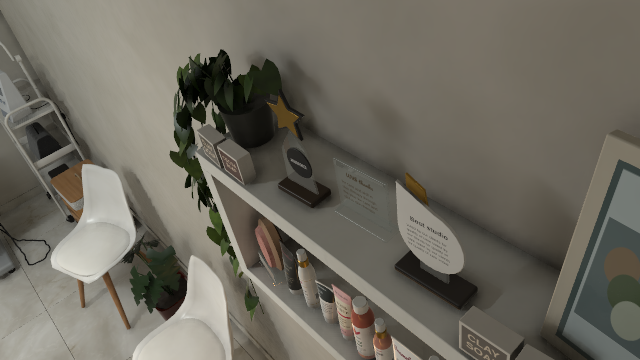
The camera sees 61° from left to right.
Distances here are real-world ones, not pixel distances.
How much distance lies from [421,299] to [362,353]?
1.229 feet

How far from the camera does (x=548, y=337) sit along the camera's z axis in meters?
0.696

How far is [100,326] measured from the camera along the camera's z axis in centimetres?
323.4

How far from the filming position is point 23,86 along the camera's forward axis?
12.920ft

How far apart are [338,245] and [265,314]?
1618 mm

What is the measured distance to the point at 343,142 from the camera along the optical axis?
3.491ft

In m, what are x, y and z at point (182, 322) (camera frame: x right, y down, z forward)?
(-0.645, 0.669, 2.571)

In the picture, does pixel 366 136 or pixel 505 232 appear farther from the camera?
pixel 366 136

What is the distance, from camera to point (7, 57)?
12.442 ft

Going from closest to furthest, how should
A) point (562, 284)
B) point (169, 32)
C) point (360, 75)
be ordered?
1. point (562, 284)
2. point (360, 75)
3. point (169, 32)

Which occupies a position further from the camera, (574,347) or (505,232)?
(505,232)

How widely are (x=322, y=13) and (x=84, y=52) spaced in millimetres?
1839

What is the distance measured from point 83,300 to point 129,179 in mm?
790

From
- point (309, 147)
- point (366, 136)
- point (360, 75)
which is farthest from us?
point (309, 147)

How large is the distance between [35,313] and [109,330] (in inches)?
22.43

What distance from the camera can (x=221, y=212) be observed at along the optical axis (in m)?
1.254

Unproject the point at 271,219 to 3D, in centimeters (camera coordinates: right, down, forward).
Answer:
(-8.9, 7.3, 100.7)

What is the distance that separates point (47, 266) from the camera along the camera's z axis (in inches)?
145.51

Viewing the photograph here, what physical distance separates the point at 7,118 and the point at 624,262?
3672 millimetres

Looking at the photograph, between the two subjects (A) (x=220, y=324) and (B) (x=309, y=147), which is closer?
(B) (x=309, y=147)

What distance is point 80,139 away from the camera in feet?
13.246

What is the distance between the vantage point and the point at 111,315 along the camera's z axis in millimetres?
3283

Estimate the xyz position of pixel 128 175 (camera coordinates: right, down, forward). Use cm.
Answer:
(-113.3, -2.7, 324.1)
